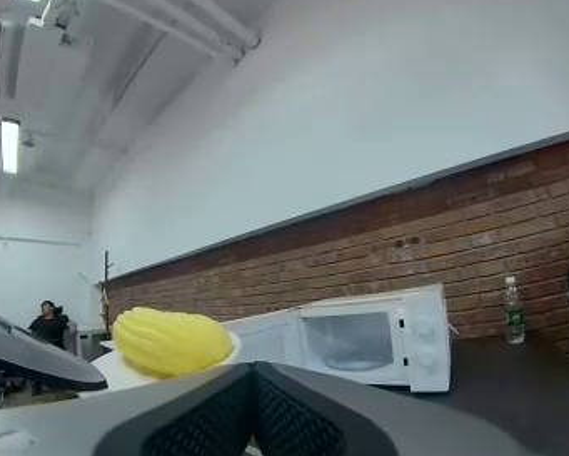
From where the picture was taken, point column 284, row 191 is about 1327 millimeters away.
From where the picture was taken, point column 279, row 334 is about 710 millimeters away.
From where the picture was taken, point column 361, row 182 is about 1084 millimeters away.
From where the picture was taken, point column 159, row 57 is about 1877 millimeters away.
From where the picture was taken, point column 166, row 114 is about 2354 millimeters away.
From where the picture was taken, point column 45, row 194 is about 3369 millimeters away.
